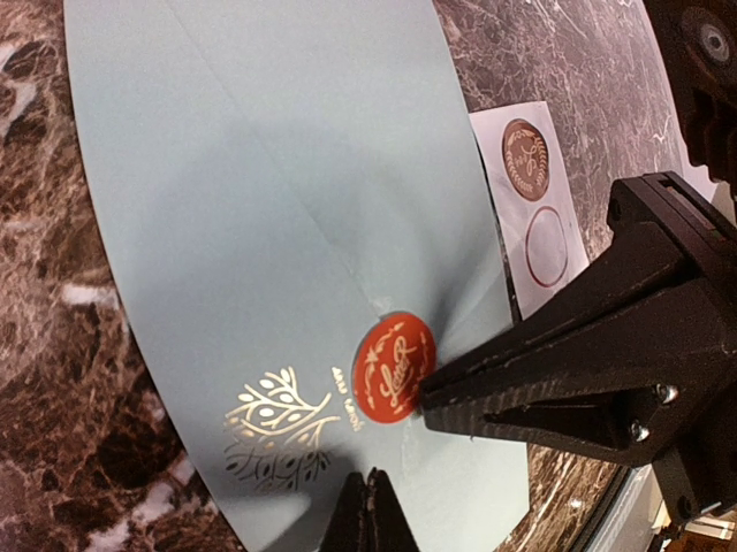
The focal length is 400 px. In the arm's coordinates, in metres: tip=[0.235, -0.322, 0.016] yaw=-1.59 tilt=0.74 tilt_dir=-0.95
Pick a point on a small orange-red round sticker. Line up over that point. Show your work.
Small orange-red round sticker: at (395, 357)
Going straight down, the gripper lands at: (358, 480)
Offset right in the image ≈ 0.011 m
Offset up in the image ≈ 0.033 m
Image right, in the arm's axes = (cos(yaw), sin(yaw)) = (cos(-1.59), sin(-1.59)) = (-0.019, -1.000)
Image up, in the arm's axes = (-sin(yaw), cos(yaw)) = (1.000, -0.019)
Move = offset right × image right + offset up × image up = 0.011 × (-0.019, -1.000) + 0.033 × (1.000, -0.019) = (0.033, -0.012) m
New position = tip + move = (0.235, -0.322) + (0.033, -0.012) = (0.268, -0.334) m
Length of the move = √(0.033² + (-0.012)²) = 0.035 m
Lined up to begin with (within 0.02 m)? 0.035 ≥ 0.02, so no
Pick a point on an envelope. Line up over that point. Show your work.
Envelope: at (288, 186)
Going straight down, the gripper lands at: (358, 480)
Offset right in the image ≈ -0.018 m
Offset up in the image ≈ 0.075 m
Image right, in the arm's axes = (cos(yaw), sin(yaw)) = (cos(-1.59), sin(-1.59)) = (-0.019, -1.000)
Image up, in the arm's axes = (-sin(yaw), cos(yaw)) = (1.000, -0.019)
Move = offset right × image right + offset up × image up = -0.018 × (-0.019, -1.000) + 0.075 × (1.000, -0.019) = (0.075, 0.017) m
New position = tip + move = (0.235, -0.322) + (0.075, 0.017) = (0.310, -0.305) m
Length of the move = √(0.075² + 0.017²) = 0.077 m
Lined up to begin with (within 0.02 m)? 0.077 ≥ 0.02, so no
